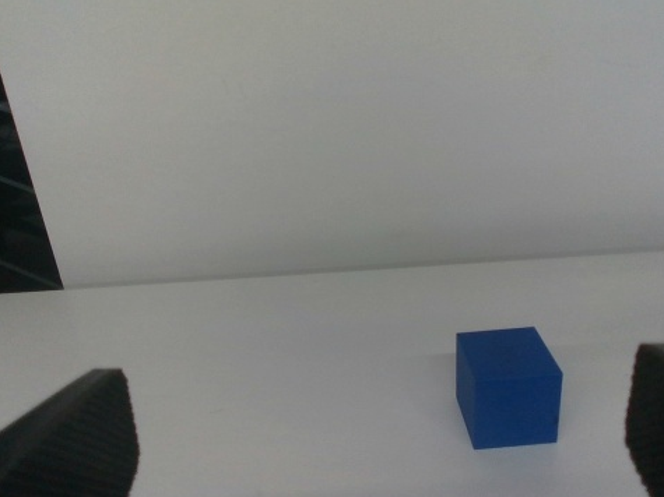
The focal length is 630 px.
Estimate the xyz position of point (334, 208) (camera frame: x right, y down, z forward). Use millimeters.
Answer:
(3, -39, 618)

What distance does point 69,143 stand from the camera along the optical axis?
591mm

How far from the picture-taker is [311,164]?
599 millimetres

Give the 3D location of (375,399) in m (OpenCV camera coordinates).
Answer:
(0.029, 0.102, 0.422)

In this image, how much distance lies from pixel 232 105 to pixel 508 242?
0.984 ft

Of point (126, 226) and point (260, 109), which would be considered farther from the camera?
point (126, 226)

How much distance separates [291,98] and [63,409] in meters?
0.50

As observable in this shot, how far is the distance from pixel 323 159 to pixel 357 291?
13.1cm

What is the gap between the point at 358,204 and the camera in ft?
2.02

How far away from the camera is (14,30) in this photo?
55.1cm

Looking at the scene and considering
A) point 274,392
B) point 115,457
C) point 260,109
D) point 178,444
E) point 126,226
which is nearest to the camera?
point 115,457

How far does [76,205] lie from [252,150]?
178mm

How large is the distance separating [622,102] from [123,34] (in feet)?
1.47

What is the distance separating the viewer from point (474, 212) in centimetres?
61.9

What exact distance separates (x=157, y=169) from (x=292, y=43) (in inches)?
6.80

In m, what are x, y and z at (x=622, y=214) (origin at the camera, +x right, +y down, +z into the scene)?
(0.290, -0.034, 0.620)

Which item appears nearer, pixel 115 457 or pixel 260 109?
pixel 115 457

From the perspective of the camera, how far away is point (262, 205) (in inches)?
24.27

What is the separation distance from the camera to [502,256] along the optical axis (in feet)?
2.10

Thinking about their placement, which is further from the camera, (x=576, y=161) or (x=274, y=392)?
(x=576, y=161)

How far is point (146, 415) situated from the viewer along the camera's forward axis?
1.400ft

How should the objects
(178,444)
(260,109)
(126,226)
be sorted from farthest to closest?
(126,226), (260,109), (178,444)

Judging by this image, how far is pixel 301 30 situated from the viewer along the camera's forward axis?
54.8 cm
